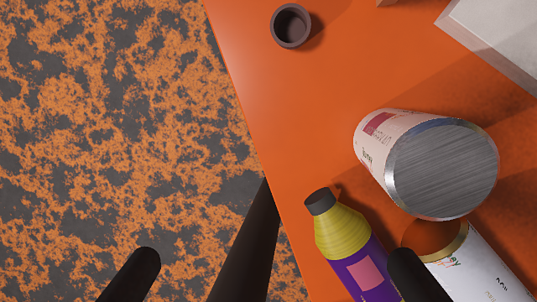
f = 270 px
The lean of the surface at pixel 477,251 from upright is 54 degrees.
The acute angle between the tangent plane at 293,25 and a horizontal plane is 0 degrees.
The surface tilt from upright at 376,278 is 73 degrees.
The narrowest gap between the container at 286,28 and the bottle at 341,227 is 5.5 inches.
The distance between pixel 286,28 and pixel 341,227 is 7.9 inches.
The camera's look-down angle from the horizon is 76 degrees.
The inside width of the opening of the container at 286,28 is 1.2 inches.
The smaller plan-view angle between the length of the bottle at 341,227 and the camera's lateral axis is 56 degrees.
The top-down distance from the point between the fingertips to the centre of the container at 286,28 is 4.9 inches.
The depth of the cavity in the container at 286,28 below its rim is 1.0 inches.
